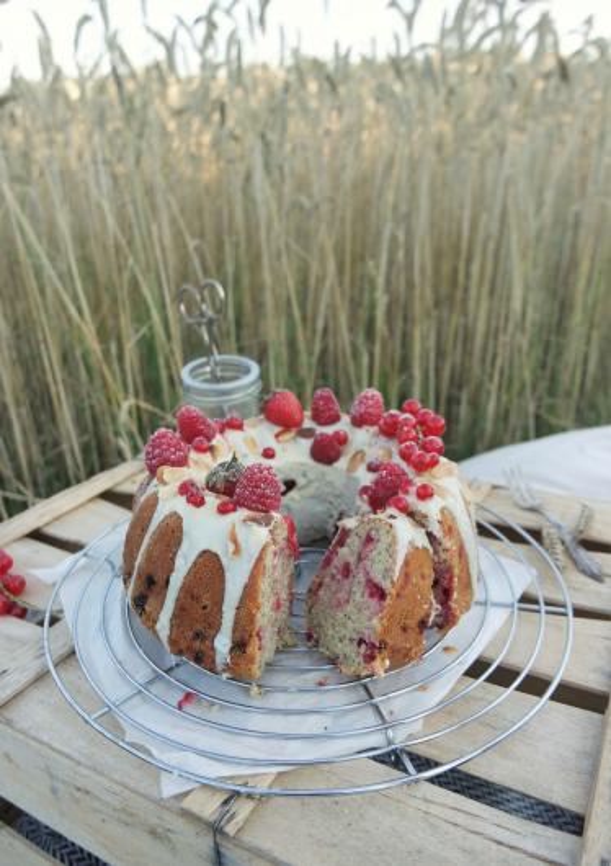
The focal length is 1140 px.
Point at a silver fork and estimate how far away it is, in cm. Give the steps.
Pixel: (559, 526)
Edge pixels: (505, 471), (603, 580)
Apparent span = √((603 - 505)² + (580 - 471)²) = 147 px
Real span ≈ 10.8 cm
Depth = focal length × real span / apparent span = 1140 × 10.8 / 147 = 83.8 cm
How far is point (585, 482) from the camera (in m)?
0.934
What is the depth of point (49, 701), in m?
0.646
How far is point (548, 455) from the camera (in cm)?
97.3
